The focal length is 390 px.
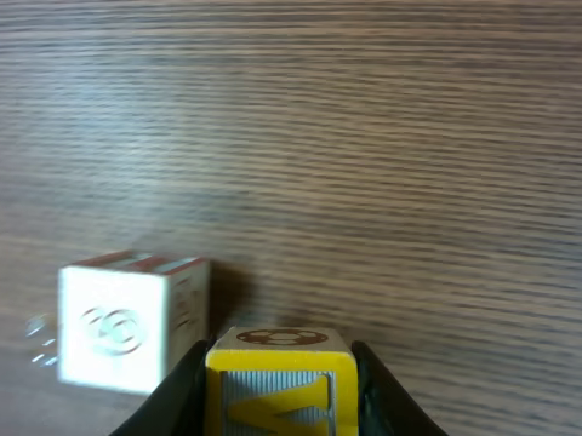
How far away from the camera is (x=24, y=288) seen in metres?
0.135

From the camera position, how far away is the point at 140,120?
0.125m

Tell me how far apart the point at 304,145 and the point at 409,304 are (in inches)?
2.19

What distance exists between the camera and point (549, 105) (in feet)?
0.352

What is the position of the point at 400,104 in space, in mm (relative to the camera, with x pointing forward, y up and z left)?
(113, 32, -31)

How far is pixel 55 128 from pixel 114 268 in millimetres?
62

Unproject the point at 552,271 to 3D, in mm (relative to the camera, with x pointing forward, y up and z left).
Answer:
(109, -15, -72)

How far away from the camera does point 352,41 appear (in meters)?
0.115

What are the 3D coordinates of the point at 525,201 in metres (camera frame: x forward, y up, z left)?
(0.109, 0.005, -0.065)

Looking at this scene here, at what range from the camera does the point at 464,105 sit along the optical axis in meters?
0.110

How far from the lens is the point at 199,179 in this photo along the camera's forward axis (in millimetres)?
123

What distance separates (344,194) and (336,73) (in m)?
0.036

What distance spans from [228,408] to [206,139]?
78 millimetres

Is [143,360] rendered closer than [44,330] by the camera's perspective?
Yes

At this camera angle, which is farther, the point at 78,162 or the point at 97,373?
the point at 78,162

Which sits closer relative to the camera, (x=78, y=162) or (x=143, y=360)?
(x=143, y=360)

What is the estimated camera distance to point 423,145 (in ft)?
0.368

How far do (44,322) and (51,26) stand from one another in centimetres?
10.2

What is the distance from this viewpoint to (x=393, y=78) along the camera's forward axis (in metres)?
0.113

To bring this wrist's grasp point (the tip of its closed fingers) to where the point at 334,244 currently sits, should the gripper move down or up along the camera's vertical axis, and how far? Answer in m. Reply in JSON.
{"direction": "up", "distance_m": 0.027}

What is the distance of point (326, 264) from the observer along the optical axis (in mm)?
118

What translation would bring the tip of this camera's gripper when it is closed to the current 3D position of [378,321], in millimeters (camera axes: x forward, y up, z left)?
(21, 4, -28)

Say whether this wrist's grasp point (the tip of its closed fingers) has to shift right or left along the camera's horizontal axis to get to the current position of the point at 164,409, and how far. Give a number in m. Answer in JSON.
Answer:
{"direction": "left", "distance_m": 0.018}

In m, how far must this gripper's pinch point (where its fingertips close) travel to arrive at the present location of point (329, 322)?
0.027
